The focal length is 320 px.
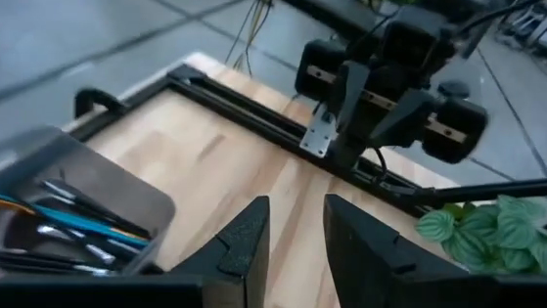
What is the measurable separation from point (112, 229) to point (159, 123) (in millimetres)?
217

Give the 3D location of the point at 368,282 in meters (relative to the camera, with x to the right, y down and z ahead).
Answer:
(0.021, 0.028, 0.070)

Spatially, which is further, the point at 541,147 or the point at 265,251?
the point at 541,147

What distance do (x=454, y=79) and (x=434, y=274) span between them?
1.092m

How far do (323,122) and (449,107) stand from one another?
0.370m

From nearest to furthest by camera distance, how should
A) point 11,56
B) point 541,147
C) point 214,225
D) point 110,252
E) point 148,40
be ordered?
point 110,252 < point 214,225 < point 11,56 < point 148,40 < point 541,147

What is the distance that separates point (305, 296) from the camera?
1.305 feet

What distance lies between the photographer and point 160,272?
0.309 m

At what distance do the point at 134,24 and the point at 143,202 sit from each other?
2.471m

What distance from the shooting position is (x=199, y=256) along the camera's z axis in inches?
2.56

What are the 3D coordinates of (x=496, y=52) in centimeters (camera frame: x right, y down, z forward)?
(373.0, -170.5, 530.6)

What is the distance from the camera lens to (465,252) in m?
0.451

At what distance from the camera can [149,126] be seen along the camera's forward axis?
51.9cm

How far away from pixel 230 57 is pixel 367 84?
7.821 feet

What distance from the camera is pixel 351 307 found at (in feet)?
0.264

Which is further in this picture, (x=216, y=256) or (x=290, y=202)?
(x=290, y=202)

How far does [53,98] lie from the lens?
1.626 m

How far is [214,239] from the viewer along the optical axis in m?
0.073

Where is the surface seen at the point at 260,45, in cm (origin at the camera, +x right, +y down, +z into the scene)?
(-11.5, -96.6, 280.7)

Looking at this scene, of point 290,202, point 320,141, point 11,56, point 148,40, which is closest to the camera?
point 290,202

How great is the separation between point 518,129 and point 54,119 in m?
4.135

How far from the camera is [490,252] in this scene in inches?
17.43

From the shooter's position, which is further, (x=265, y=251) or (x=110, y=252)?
(x=110, y=252)
